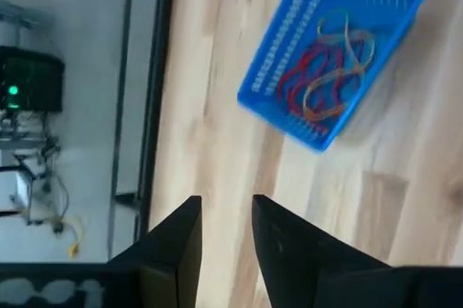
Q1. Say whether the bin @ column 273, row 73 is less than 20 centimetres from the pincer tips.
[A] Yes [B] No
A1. B

